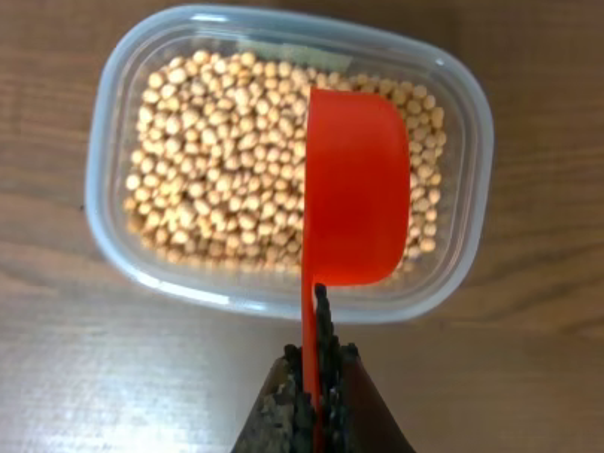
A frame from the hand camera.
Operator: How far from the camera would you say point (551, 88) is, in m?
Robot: 0.274 metres.
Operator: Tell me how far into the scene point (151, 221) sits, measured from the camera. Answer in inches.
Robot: 7.9 inches.
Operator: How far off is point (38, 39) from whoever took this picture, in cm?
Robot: 24.8 centimetres.
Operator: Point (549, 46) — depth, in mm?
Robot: 272 millimetres.
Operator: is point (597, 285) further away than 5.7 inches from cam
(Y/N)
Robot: Y.
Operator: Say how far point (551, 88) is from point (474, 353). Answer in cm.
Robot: 15.8 centimetres.
